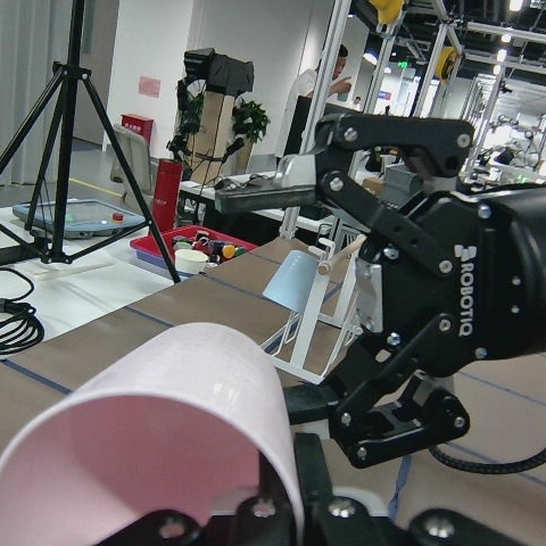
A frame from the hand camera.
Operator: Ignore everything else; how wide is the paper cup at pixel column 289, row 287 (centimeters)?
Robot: About 5.6 cm.
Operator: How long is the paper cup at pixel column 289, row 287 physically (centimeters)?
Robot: About 8.2 cm.
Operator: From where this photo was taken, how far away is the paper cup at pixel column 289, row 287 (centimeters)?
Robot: About 77.2 cm.
